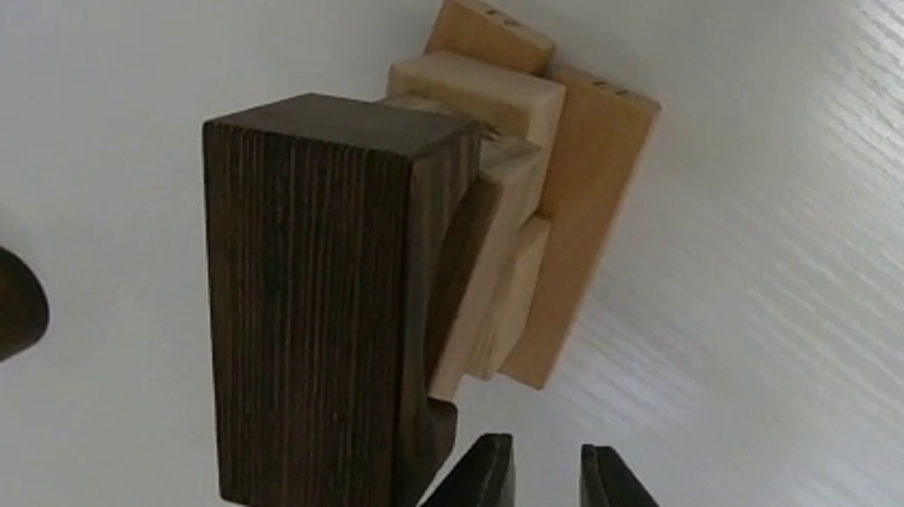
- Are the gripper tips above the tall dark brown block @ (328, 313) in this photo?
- No.
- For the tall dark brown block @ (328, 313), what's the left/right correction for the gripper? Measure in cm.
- Around 2.9 centimetres left.
